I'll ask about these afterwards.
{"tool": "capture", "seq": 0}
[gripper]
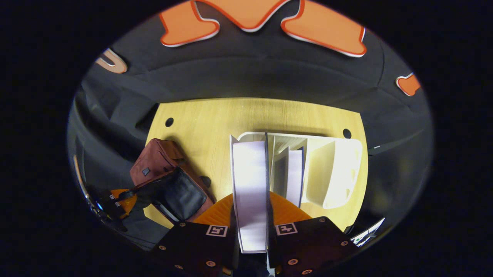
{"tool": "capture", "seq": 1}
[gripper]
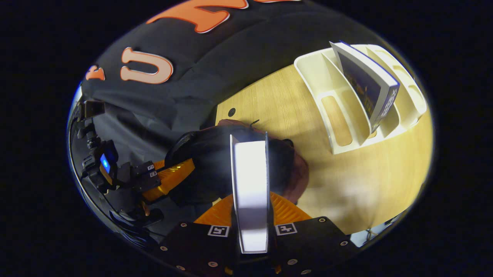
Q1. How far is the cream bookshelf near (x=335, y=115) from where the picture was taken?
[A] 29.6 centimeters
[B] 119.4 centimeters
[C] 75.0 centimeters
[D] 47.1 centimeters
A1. A

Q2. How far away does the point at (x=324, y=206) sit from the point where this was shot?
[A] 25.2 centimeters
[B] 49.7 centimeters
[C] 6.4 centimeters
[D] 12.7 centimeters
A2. A

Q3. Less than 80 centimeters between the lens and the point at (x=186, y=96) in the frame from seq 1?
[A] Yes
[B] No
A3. A

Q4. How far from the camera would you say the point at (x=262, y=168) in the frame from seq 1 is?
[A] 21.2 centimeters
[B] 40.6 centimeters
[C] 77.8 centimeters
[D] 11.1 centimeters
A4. D

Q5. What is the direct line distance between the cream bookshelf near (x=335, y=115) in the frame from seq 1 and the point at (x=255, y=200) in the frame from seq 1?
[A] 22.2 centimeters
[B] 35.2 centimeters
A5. B

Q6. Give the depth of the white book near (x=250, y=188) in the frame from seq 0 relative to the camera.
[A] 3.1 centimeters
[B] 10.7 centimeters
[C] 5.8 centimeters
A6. B

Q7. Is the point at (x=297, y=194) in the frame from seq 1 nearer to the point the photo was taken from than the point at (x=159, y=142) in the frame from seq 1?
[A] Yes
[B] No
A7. A

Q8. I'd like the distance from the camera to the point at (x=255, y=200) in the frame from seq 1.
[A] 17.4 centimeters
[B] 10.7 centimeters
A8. B

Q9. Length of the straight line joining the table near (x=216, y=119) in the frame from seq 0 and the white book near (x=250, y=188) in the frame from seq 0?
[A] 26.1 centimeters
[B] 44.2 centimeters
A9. B

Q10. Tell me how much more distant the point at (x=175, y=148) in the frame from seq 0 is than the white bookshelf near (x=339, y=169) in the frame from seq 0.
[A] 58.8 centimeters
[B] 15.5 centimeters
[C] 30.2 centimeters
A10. B

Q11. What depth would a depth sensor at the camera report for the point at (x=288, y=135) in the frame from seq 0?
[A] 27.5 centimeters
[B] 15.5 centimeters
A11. A

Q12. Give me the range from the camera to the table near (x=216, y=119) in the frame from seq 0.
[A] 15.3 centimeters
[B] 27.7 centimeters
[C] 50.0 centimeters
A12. C

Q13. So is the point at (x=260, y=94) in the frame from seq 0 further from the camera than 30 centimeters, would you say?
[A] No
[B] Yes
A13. B

